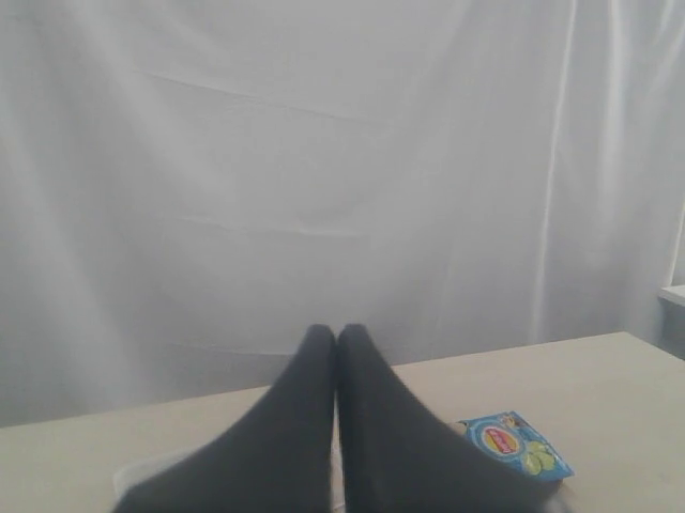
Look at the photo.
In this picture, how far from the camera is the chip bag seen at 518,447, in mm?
664 millimeters
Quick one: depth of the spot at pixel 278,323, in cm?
118.0 centimeters
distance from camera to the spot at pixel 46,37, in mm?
902 millimeters
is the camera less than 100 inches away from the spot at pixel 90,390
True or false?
true
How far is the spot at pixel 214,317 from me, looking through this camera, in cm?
112.5 centimeters
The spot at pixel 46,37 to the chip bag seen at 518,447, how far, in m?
0.967 meters
